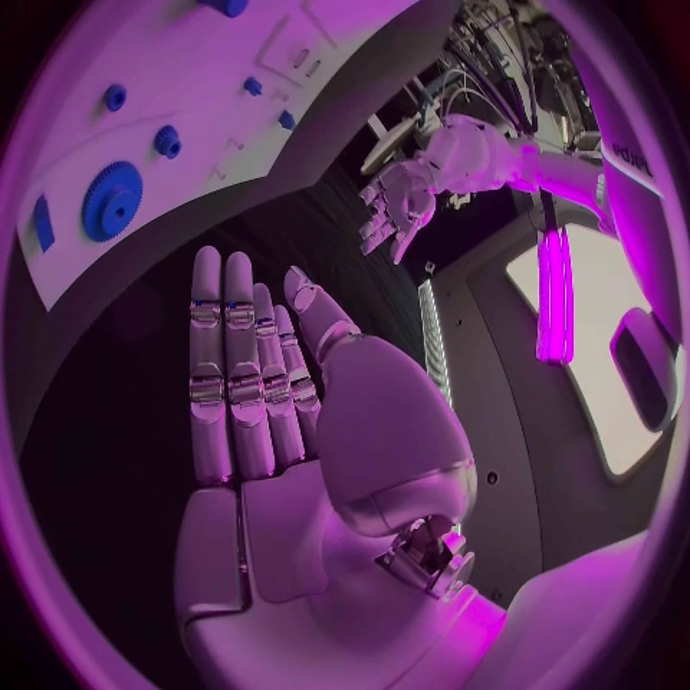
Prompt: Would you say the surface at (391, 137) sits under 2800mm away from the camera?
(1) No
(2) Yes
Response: 2

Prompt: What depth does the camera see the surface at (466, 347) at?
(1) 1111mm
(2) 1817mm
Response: 2

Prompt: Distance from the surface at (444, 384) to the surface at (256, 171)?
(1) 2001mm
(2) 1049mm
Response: 1

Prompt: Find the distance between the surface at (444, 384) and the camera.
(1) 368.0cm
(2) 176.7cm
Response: 2

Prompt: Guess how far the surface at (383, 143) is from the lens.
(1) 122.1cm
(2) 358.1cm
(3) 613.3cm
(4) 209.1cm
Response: 1

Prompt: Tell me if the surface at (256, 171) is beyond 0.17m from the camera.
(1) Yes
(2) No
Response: 1

